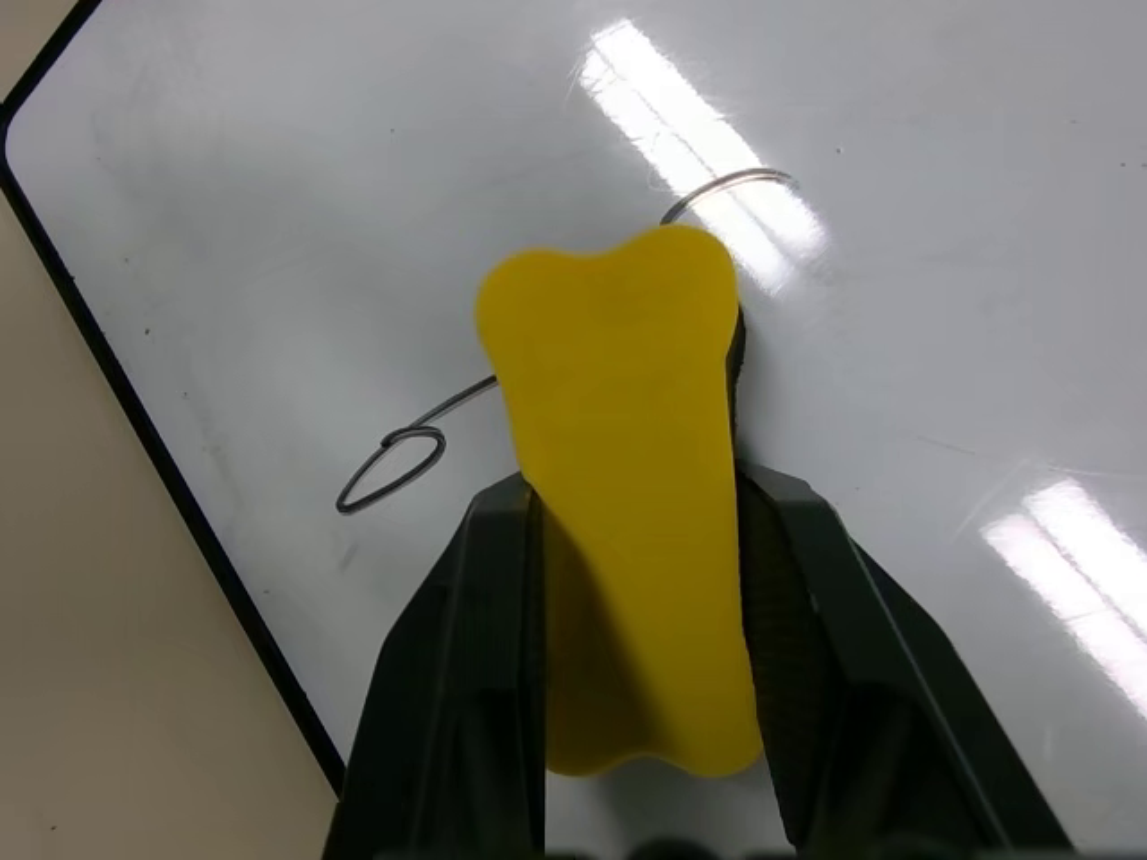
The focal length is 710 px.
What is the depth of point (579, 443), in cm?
9.0
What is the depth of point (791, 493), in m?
0.085
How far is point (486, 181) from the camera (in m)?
0.126
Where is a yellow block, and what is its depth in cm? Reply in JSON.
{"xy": [606, 344], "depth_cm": 8.9}
